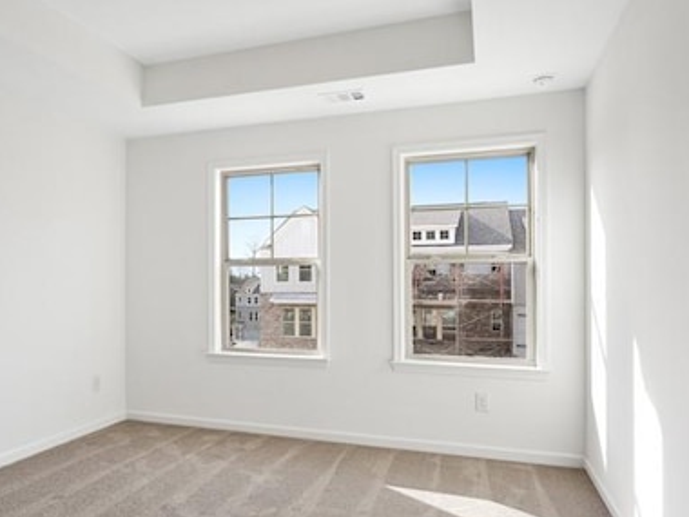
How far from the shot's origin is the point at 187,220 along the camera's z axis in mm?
4312

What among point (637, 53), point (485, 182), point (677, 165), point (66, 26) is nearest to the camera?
point (677, 165)

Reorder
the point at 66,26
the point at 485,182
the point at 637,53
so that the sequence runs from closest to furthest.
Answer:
the point at 637,53
the point at 66,26
the point at 485,182

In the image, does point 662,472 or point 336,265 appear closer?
point 662,472

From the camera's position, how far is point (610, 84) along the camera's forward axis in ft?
9.58

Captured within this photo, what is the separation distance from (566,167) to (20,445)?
13.4ft

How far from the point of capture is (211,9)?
2.95m

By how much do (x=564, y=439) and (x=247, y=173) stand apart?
3.02m

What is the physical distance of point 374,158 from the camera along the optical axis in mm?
3955

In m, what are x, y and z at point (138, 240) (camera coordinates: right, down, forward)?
(-1.80, -0.16, 4.43)

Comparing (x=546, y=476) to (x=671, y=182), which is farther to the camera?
(x=546, y=476)

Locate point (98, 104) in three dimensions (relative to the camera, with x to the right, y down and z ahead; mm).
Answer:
(-1735, -1081, 3565)

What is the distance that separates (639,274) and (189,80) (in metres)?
2.90

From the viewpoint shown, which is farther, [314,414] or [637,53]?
[314,414]

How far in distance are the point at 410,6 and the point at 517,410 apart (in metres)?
2.63

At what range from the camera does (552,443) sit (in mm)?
3624

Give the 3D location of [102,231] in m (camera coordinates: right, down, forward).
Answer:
(-2.02, -0.22, 4.19)

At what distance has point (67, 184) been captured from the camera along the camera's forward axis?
3.82 meters

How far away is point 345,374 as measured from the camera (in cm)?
395

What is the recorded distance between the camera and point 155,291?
4384mm

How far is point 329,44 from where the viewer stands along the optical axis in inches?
131

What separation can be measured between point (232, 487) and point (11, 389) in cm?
167

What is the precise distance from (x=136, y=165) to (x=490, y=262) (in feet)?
9.85
